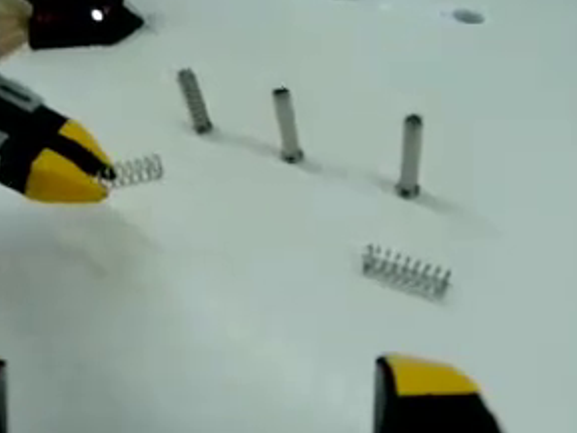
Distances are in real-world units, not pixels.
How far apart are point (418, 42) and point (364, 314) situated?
306 millimetres

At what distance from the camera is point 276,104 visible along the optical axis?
271 millimetres

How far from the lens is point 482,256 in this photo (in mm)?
234

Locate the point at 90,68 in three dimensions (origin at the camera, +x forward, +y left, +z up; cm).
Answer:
(47.6, 25.2, 19.2)

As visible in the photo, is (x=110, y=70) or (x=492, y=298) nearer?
(x=492, y=298)

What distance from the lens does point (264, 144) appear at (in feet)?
1.06

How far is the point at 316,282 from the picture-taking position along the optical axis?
23.9 cm

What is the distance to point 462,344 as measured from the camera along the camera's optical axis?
0.20 meters

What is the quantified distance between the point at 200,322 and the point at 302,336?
58 millimetres

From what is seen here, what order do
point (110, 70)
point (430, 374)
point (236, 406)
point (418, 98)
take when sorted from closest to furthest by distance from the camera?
1. point (430, 374)
2. point (236, 406)
3. point (418, 98)
4. point (110, 70)

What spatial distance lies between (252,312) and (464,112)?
231mm

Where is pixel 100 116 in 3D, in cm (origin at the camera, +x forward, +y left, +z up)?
(39.1, 19.1, 10.2)

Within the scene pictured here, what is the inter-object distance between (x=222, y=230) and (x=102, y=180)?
0.08 m

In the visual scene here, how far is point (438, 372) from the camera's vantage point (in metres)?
0.10

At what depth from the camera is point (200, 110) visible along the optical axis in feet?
1.08

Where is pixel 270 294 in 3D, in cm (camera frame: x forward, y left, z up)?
(23.7, 0.9, -4.4)

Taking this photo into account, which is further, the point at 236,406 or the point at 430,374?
the point at 236,406

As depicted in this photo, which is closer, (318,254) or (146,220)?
(318,254)

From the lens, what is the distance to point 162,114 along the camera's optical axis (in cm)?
37.3

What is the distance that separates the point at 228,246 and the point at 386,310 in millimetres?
106

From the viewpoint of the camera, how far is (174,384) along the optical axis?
20.5 cm

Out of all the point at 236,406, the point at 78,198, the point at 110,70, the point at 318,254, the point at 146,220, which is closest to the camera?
the point at 236,406

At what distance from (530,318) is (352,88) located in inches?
9.61
